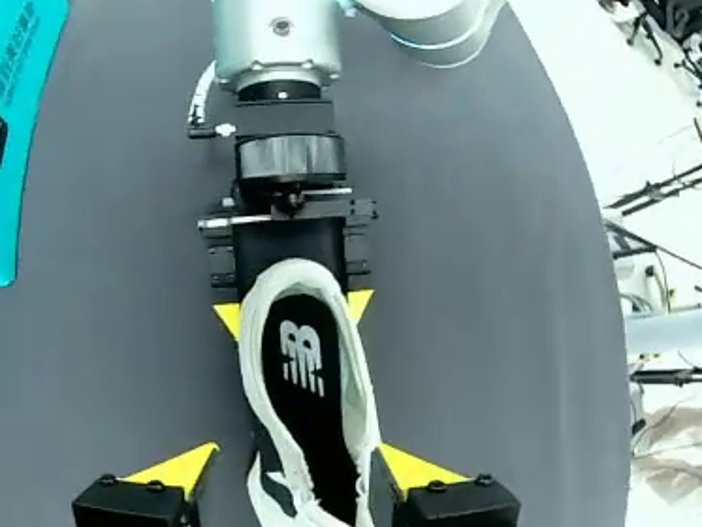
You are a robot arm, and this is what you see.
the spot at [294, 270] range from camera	233 mm.
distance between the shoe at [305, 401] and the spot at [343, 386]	32 mm.
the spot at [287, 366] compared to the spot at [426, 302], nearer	The spot at [287, 366].
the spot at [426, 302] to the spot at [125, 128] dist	344 mm.
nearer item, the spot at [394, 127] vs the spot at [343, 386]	The spot at [343, 386].
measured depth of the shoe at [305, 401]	286 mm.
